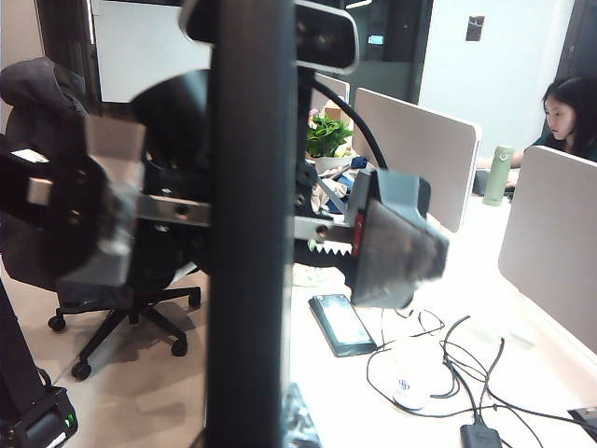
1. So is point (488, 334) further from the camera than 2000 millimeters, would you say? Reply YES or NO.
NO
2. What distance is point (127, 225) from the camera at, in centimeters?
16.0 centimeters
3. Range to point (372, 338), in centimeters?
81.6 centimeters
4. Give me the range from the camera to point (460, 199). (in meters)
1.231 meters
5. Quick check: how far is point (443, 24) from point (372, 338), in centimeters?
412.7 centimeters
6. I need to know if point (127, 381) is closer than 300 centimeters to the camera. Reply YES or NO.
YES
